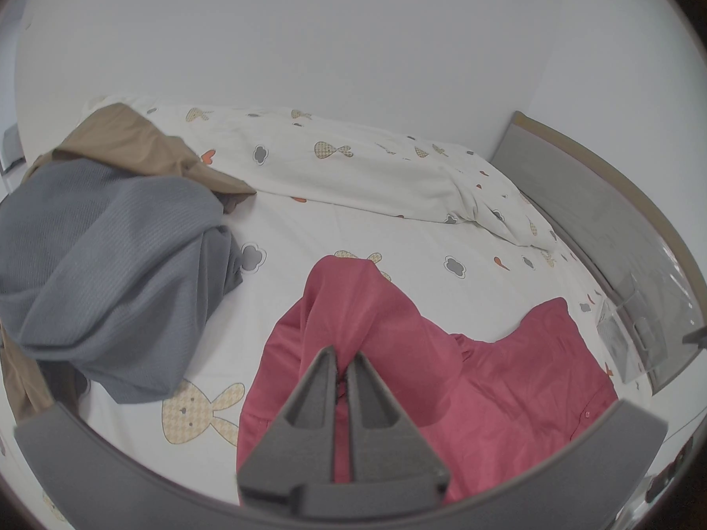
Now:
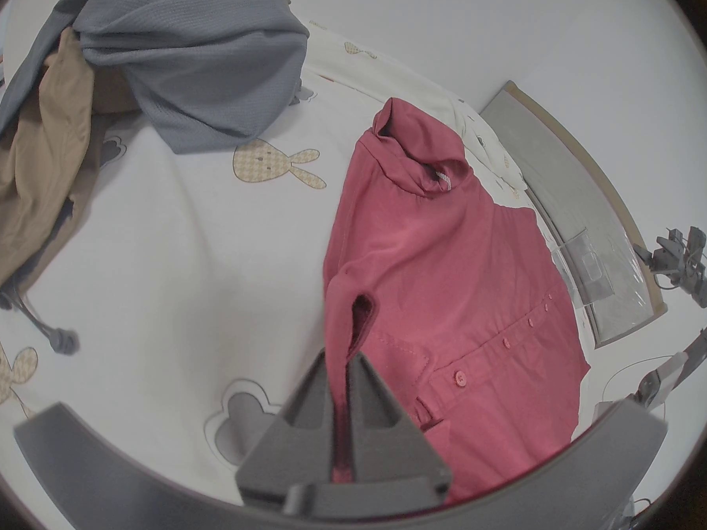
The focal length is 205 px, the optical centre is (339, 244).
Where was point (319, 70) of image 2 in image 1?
[289, 189]
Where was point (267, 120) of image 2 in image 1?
[180, 368]
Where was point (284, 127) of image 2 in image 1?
[213, 346]
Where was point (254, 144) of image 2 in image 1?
[179, 387]
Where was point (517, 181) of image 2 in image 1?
[549, 242]
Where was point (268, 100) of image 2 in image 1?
[174, 350]
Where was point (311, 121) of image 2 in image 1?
[248, 320]
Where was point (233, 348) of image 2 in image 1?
out of view
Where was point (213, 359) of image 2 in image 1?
out of view
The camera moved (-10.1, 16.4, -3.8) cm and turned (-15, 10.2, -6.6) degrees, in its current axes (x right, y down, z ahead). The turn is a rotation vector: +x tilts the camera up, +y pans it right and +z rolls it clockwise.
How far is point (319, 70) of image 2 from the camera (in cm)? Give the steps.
Same point in image 1: (289, 189)
Lens distortion: too large to triangulate
Depth ≈ 36.8 cm
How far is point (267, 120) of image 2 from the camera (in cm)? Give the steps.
Same point in image 1: (180, 368)
Lens distortion: too large to triangulate
Depth ≈ 15.9 cm
